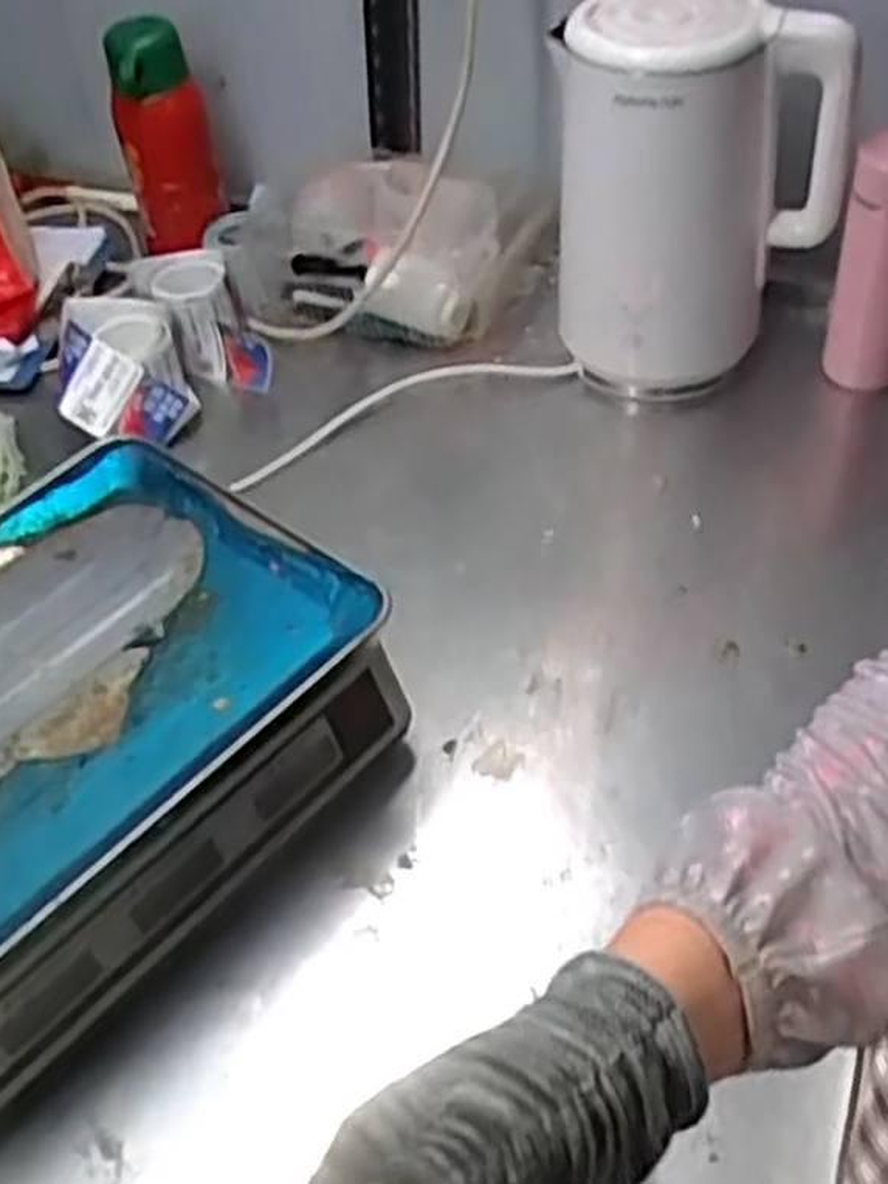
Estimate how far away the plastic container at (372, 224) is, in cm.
95.5
